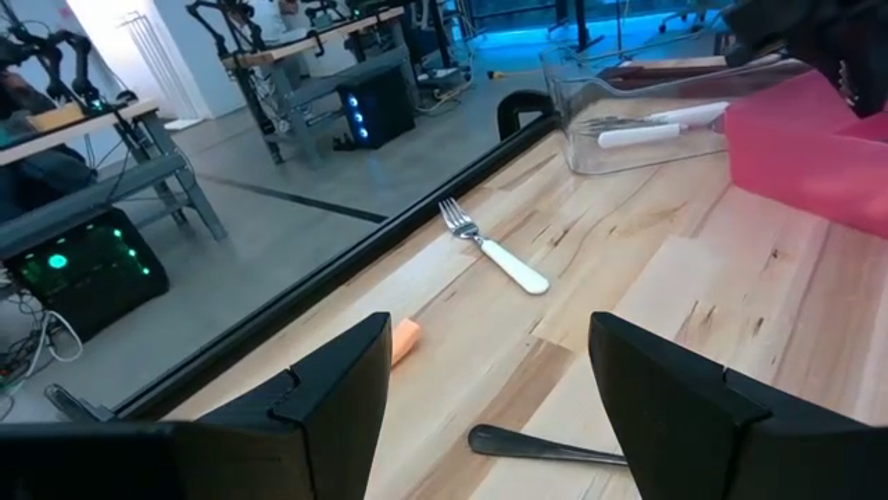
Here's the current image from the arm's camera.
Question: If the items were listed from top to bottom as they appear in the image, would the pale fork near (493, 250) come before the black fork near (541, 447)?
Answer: Yes

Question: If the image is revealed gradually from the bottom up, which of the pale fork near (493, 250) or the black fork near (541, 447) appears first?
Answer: The black fork

